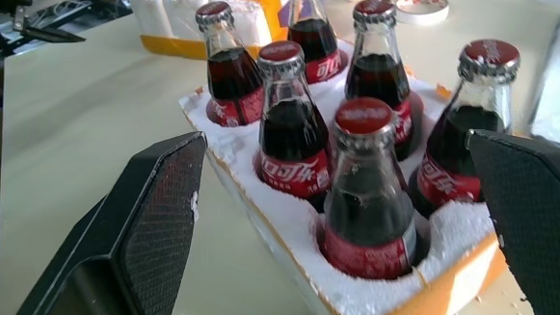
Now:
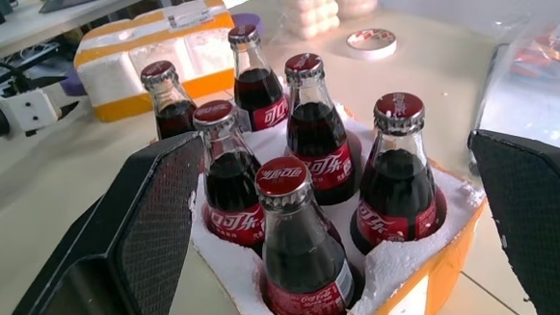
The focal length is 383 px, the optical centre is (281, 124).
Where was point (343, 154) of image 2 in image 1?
[405, 112]
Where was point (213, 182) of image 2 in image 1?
[270, 129]
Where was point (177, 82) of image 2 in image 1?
[233, 25]
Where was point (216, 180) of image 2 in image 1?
[273, 128]
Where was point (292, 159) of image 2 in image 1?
[374, 100]
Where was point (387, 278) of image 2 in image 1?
[457, 239]
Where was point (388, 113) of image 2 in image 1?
[480, 58]
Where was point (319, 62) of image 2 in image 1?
[392, 6]
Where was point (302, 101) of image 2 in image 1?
[364, 52]
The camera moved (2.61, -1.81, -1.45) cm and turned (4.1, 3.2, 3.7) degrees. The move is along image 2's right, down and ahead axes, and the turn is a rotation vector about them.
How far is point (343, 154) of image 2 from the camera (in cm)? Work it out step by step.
In image 1: (405, 112)
Lens distortion: small
Without the rotation = (405, 112) rotated by (-4.1, -3.2, -3.7) degrees = (382, 132)
Shift in x = 382 − 343 = 39 px
Pixels from centre = 382 − 281 = 101 px
Depth = (focal length × move right − pixels from centre × move ahead) ÷ shift = (383 × 2.61 − 101 × (-1.45)) ÷ 39 = (999.63 − (-146.45)) ÷ 39 = 1146.08 ÷ 39 = 29.4 cm
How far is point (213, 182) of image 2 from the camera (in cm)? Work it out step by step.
In image 1: (270, 129)
Lens distortion: small
Without the rotation = (270, 129) rotated by (-4.1, -3.2, -3.7) degrees = (250, 158)
Shift in x = 250 − 213 = 37 px
Pixels from centre = 250 − 281 = -31 px
Depth = (focal length × move right − pixels from centre × move ahead) ÷ shift = (383 × 2.61 − (-31) × (-1.45)) ÷ 37 = (999.63 − 44.95) ÷ 37 = 954.68 ÷ 37 = 25.8 cm
